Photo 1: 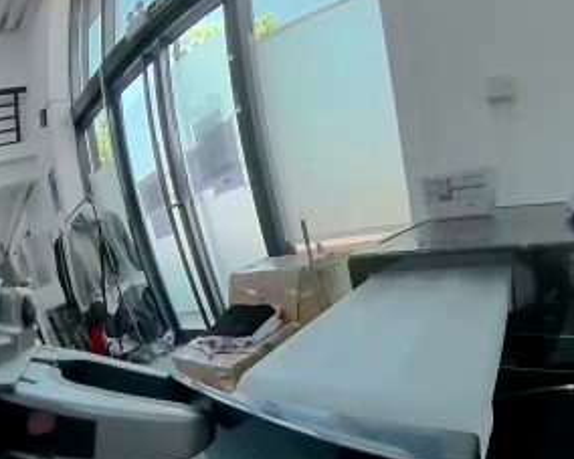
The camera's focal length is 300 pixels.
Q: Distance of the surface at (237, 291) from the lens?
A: Looks like 1.53 m.
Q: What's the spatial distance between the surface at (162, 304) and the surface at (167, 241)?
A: About 0.63 m, straight-line.
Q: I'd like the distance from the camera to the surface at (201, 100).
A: About 2.21 m from the camera.
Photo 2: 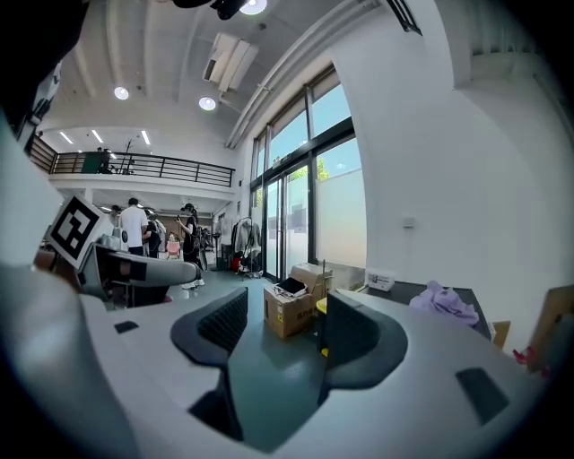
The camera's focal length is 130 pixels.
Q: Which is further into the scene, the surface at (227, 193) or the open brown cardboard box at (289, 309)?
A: That's the surface at (227, 193).
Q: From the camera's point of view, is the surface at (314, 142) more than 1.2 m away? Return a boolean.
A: True
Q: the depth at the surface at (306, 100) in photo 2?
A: It's roughly 2.24 m from the lens.
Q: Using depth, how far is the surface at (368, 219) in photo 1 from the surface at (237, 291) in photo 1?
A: Looks like 0.73 m.
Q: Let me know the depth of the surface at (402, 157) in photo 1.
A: It's roughly 1.07 m from the lens.
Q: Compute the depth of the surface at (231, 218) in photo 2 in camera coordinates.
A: It's roughly 4.62 m from the lens.
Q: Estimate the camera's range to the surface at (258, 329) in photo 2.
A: Around 1.28 m.
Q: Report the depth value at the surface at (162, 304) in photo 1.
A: It's roughly 2.95 m from the lens.
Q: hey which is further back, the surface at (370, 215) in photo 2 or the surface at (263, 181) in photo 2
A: It's the surface at (263, 181) in photo 2.
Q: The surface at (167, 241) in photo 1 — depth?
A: Its depth is about 2.73 m.
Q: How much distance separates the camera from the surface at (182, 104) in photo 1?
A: I'd estimate 2.34 m.
